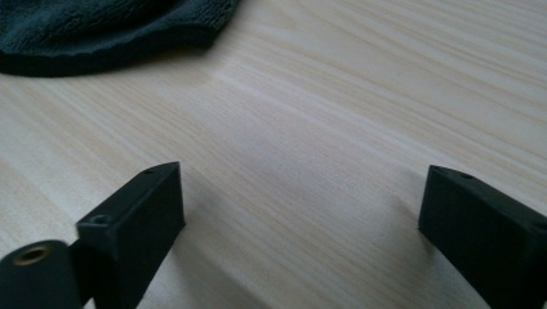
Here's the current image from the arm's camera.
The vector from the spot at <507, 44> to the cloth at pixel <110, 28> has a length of 19.9 centimeters.
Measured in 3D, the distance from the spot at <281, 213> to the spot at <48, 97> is 11.9 centimeters.
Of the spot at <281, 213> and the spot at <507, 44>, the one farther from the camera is the spot at <507, 44>.
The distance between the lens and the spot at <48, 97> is 12.7 centimeters.
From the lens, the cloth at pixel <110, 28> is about 13.6 centimeters away.
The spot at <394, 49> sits 14.1 centimeters from the camera.
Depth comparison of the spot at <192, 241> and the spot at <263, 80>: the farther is the spot at <263, 80>.
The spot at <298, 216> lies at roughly 10.2 centimeters from the camera.
